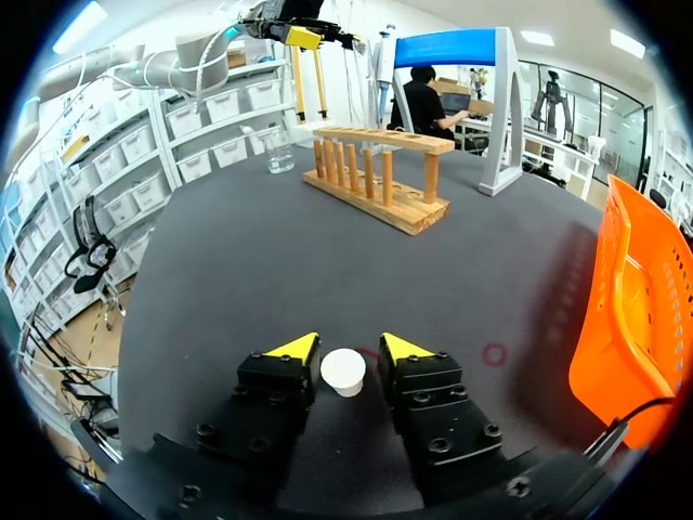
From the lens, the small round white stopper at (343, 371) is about 0.095 m away.
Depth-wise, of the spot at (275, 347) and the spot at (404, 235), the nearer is the spot at (275, 347).
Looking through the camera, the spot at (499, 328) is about 0.124 m away.
